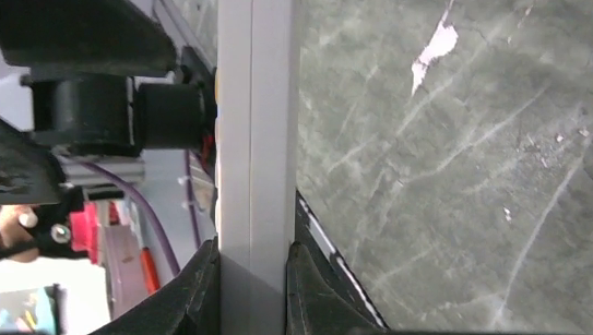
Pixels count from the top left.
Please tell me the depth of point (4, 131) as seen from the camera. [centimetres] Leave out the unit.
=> 10.5
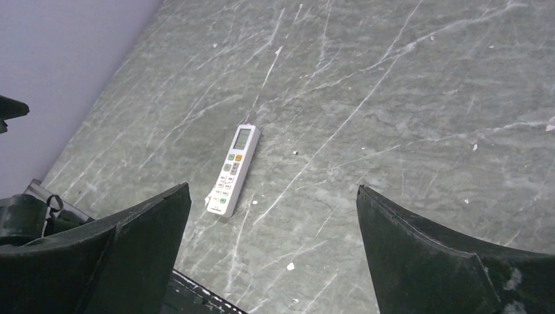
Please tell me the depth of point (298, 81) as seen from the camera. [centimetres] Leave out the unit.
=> 48.7
